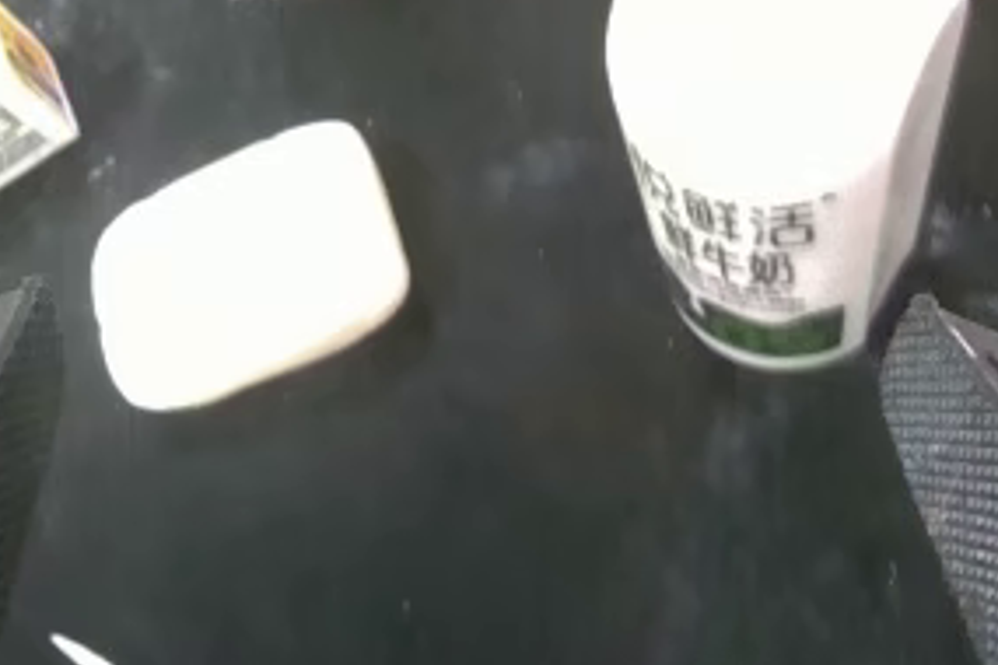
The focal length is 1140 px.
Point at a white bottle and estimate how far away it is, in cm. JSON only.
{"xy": [789, 1], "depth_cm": 16.1}
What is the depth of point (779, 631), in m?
0.251
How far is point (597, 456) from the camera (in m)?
0.278
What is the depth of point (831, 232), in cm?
20.2
